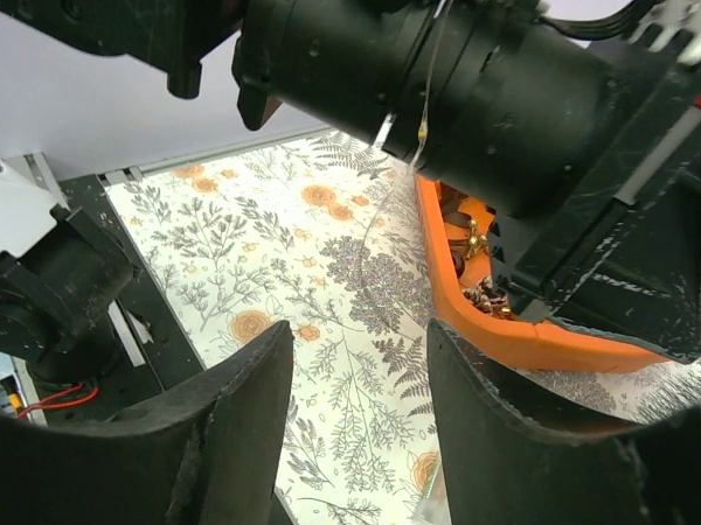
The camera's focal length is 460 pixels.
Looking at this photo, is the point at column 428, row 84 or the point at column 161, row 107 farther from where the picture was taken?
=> the point at column 161, row 107
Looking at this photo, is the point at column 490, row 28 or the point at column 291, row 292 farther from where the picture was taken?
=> the point at column 291, row 292
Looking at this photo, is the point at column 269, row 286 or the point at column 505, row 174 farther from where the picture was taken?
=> the point at column 269, row 286
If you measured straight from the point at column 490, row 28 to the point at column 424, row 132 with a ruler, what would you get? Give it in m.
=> 0.033 m
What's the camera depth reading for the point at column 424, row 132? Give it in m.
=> 0.139 m
